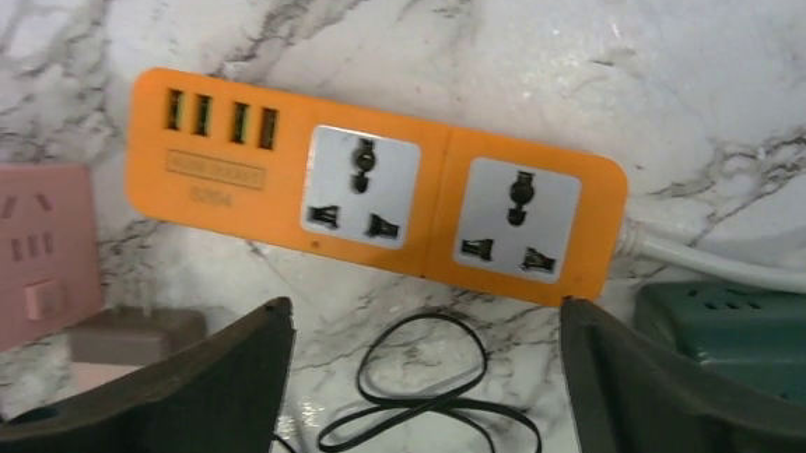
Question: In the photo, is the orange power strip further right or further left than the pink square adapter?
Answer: right

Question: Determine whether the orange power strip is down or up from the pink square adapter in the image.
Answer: up

